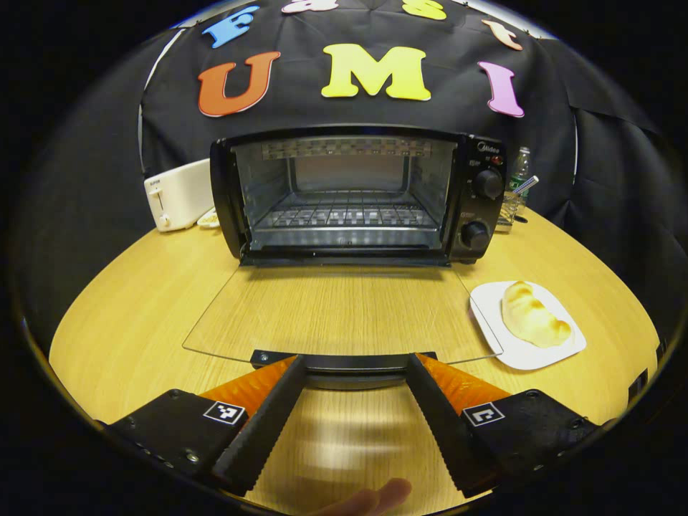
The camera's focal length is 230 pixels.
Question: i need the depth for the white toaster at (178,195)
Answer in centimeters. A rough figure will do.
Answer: The depth is 36 cm.

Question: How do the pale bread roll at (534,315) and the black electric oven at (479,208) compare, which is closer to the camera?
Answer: The pale bread roll is closest.

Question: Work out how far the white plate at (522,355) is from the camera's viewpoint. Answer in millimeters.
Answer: Maybe 139 mm.

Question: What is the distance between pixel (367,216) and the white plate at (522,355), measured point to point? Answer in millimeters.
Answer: Roughly 262 mm.

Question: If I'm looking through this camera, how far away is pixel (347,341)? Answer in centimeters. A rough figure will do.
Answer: 19 cm from the camera.

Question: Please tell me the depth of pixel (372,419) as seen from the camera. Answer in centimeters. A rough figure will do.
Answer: That's 12 cm.

